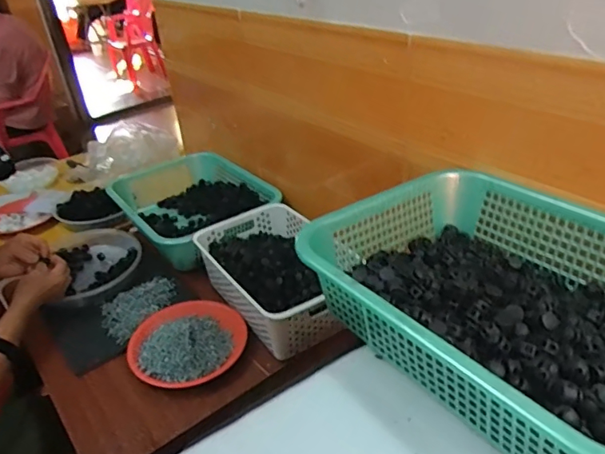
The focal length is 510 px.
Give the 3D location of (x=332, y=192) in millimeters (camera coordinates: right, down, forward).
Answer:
(66, -78, 1139)

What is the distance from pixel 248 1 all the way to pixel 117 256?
85.1 centimetres

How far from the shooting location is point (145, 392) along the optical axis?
30.71 inches

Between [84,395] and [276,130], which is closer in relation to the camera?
[84,395]

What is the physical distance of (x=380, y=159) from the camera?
3.804 feet

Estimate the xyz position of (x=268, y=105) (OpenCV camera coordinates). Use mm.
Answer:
(-85, -297, 1230)

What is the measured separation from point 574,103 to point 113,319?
2.633 feet

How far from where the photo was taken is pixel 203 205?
1.27 metres

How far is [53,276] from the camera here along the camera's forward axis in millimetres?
904

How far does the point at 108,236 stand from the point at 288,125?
50.3 centimetres

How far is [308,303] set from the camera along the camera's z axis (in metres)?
0.79

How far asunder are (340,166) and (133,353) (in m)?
0.63

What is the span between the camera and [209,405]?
774 millimetres

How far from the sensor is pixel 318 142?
3.989 ft

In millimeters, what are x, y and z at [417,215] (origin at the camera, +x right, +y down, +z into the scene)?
(150, -15, 666)

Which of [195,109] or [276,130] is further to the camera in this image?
[195,109]

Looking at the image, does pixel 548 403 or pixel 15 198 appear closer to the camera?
pixel 548 403

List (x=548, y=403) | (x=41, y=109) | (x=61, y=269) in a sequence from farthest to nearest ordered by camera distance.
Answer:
(x=41, y=109), (x=61, y=269), (x=548, y=403)

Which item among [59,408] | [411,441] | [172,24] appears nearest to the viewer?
[411,441]

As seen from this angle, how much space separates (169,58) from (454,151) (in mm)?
1026

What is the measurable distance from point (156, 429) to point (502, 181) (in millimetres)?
593

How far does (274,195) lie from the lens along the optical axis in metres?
1.13

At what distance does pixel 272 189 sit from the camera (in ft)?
3.77
